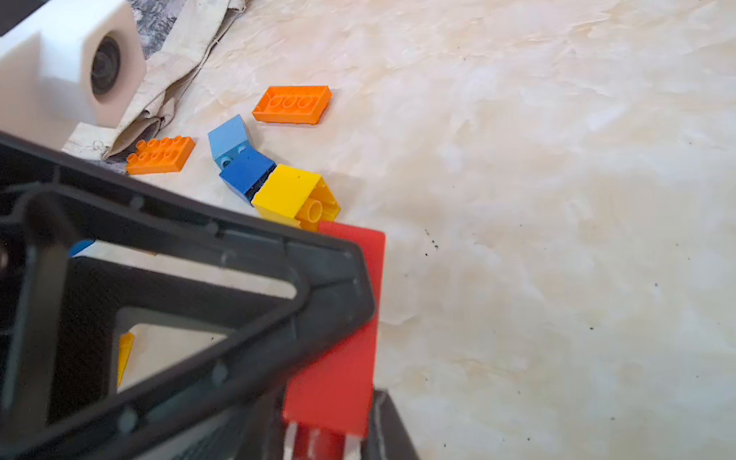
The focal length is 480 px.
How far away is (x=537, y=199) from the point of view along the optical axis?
0.888ft

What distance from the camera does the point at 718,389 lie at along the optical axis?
0.660ft

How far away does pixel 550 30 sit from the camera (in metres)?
0.35

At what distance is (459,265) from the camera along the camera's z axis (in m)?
0.26

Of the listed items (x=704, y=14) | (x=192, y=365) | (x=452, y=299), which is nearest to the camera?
(x=192, y=365)

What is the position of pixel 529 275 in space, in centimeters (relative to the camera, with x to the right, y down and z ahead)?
(7.7, 1.8, 24.8)

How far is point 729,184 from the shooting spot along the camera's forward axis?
0.24 m

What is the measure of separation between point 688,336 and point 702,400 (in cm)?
2.3

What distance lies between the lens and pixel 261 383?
3.81 inches

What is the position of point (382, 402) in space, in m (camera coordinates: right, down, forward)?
(0.002, 0.030, 0.099)

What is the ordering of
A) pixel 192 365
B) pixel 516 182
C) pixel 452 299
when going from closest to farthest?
pixel 192 365
pixel 452 299
pixel 516 182

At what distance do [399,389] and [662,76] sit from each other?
8.90 inches

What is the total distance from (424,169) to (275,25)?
299mm

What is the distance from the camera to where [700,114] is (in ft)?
0.88

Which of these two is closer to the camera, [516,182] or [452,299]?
[452,299]

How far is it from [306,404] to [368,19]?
40.6 cm

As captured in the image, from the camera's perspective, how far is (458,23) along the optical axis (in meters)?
0.39

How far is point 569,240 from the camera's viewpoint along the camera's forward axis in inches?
9.91

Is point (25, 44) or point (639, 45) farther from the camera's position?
point (639, 45)

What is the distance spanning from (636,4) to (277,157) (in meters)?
0.27

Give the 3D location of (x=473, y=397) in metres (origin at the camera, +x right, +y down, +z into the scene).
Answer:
(0.044, 0.065, 0.226)

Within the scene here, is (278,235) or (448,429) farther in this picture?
(448,429)
